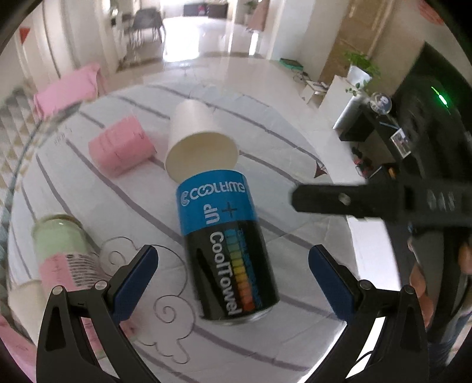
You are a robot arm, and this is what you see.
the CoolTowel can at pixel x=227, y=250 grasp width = 5.6 centimeters
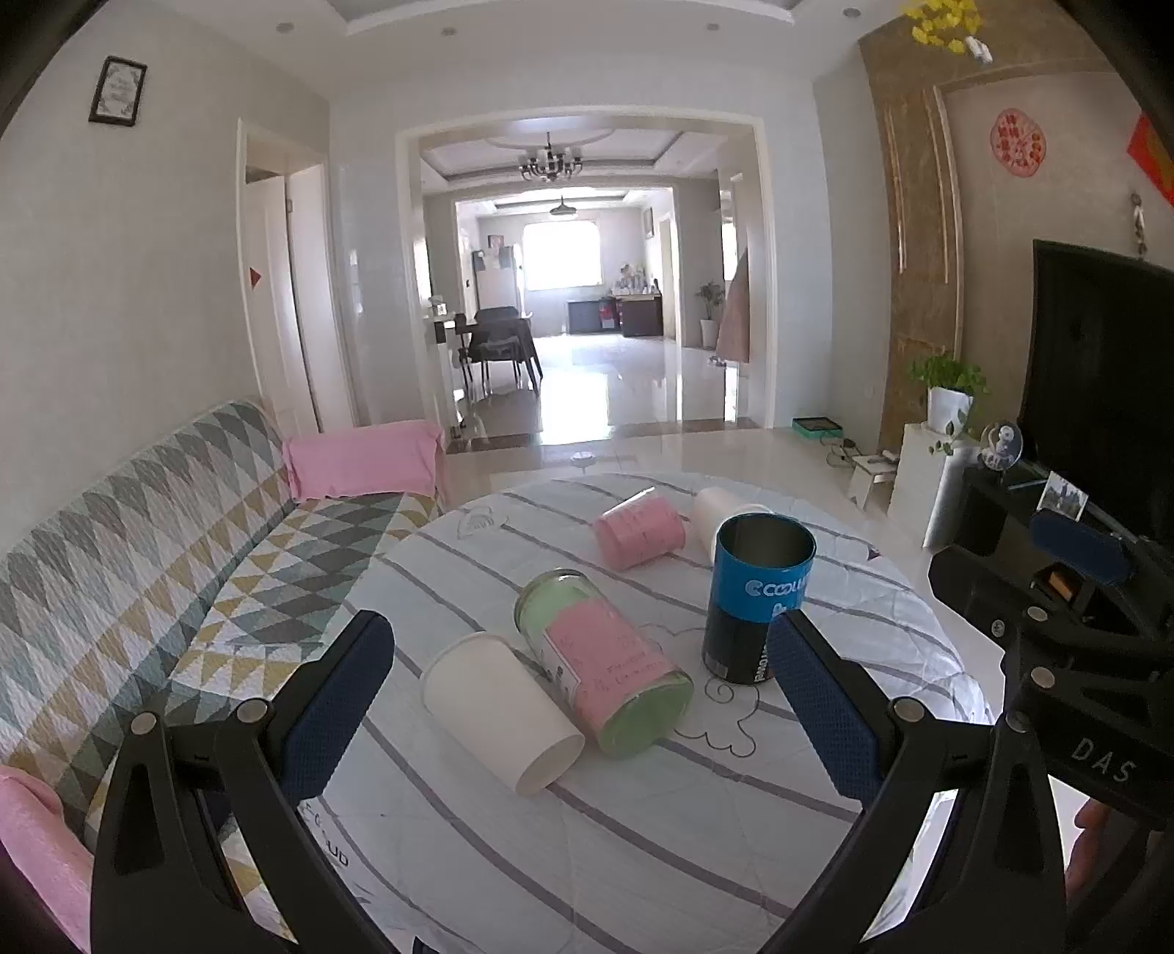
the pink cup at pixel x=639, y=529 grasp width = 8.2 centimeters
